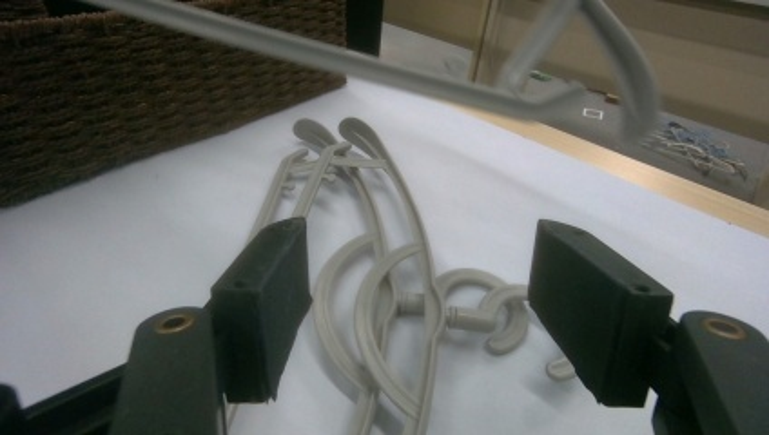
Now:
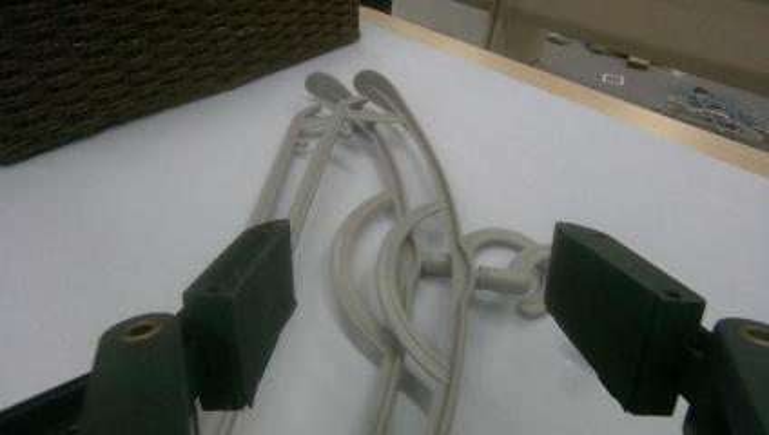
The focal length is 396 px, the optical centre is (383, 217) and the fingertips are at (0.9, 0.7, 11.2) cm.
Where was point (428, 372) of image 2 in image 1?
[400, 407]
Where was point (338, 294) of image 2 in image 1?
[319, 334]
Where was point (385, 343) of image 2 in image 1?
[361, 380]
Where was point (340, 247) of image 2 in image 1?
[322, 288]
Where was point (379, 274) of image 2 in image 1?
[358, 313]
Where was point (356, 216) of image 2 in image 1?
[338, 257]
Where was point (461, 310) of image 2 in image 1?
[432, 347]
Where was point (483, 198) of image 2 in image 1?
[457, 240]
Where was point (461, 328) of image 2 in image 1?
[431, 365]
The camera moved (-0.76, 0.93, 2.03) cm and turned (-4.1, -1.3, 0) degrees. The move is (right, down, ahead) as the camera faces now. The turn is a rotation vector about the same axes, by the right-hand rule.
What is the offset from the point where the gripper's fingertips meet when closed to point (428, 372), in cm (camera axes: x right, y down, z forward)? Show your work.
Same point in image 1: (400, 407)
Lens distortion: small
Without the rotation = (400, 407) rotated by (4.1, 1.3, 0) degrees = (408, 373)
Parallax in x = 408 - 428 = -20 px
Pixels from centre = 408 - 383 = 25 px
Depth = (focal length * move right - pixels from centre * move ahead) / parallax = (396 * (-0.76) - 25 * 2.03) / (-20) = (-300.96 - 50.75) / (-20) = -351.71 / (-20) = 17.6 cm
Right of the camera = (x - centre x) * depth / focal length = (428 - 383) * 17.6 / 396 = 2.0 cm
Down from the camera = (y - centre y) * depth / focal length = (372 - 217) * 17.6 / 396 = 6.9 cm
Offset = (right, down, depth) - fingertips = (2.0, 6.9, 17.6) - (0.9, 0.7, 11.2) = (1.1, 6.2, 6.4) cm
Between the fingers? no
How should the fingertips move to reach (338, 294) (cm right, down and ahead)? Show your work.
Same point in image 1: (319, 334)
Lens distortion: small, but the shift is too small to rely on once the turn is undone
Estimated depth ~ 21.2 cm
Right of the camera = (x - centre x) * depth / focal length = (338 - 383) * 21.2 / 396 = -2.4 cm
Down from the camera = (y - centre y) * depth / focal length = (294 - 217) * 21.2 / 396 = 4.1 cm
Offset = (right, down, depth) - fingertips = (-2.4, 4.1, 21.2) - (0.9, 0.7, 11.2) = (-3.3, 3.4, 10.0) cm
Between the fingers? no
